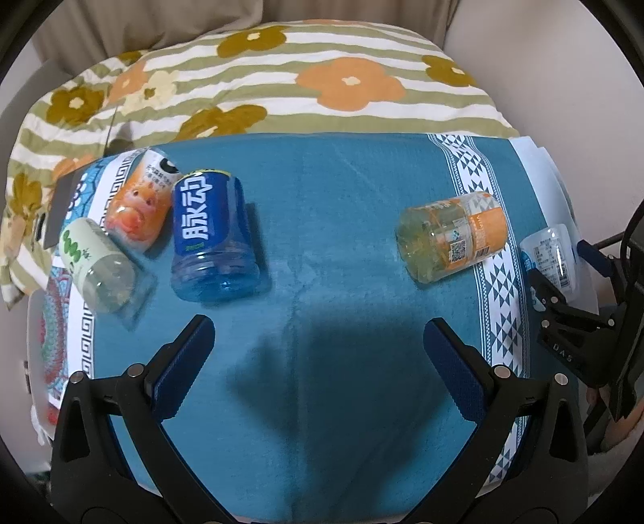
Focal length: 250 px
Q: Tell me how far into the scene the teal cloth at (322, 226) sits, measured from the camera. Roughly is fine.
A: 8 inches.
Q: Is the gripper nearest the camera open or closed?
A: Open
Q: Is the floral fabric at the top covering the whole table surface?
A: No, only the far edge
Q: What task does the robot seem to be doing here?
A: It seems to be picking up or sorting small plastic containers on a cloth-covered surface.
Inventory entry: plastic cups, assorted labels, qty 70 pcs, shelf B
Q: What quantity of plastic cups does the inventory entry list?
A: 70 pcs
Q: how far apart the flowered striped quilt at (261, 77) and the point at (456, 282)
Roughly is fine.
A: ~27 inches
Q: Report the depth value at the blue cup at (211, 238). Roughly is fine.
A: It's roughly 6 inches from the lens.
